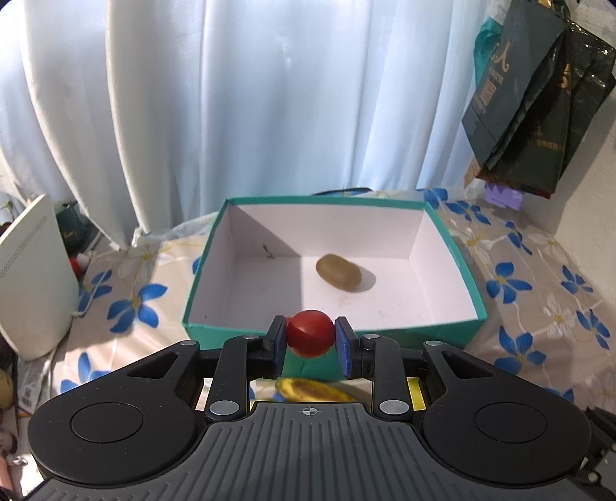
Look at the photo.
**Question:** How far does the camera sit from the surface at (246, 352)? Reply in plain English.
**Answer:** Somewhere near 8.8 centimetres.

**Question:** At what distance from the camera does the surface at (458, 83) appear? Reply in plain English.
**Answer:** It's 47.5 centimetres away.

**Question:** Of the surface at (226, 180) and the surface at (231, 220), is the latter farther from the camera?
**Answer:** no

